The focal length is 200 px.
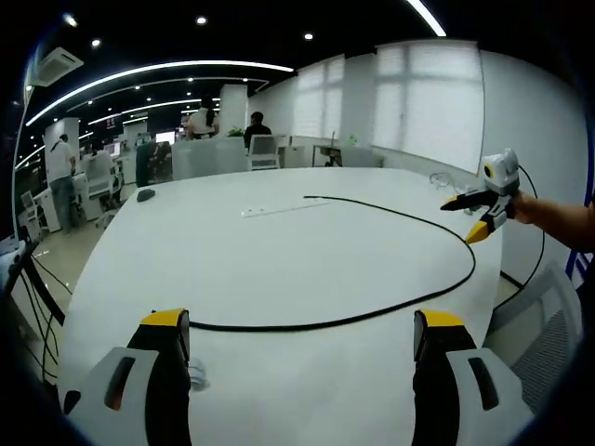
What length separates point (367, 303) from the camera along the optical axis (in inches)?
10.78

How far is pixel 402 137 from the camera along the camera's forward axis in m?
2.323

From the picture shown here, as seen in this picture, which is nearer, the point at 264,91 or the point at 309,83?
the point at 309,83

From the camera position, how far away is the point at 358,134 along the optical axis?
9.699 feet

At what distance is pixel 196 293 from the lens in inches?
10.40

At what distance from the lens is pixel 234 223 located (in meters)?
0.490

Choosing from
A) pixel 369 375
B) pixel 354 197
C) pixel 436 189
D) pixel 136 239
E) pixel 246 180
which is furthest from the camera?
pixel 436 189

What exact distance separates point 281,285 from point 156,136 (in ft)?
12.873

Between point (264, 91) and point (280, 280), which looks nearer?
point (280, 280)

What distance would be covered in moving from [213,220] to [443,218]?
81.5cm

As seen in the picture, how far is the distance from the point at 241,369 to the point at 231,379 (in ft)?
0.060

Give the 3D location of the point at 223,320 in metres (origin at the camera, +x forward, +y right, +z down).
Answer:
(0.229, -0.104, 0.128)

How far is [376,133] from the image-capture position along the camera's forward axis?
8.693 ft

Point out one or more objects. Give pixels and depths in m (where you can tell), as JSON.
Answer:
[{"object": "cable", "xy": [371, 315]}, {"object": "gland", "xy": [196, 374], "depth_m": 0.148}]

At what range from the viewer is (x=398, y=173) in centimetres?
153.5

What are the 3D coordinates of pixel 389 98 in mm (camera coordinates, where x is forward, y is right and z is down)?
(2263, 1306, -1877)

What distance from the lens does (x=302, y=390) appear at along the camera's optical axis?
0.152m

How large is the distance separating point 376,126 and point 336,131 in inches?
36.24
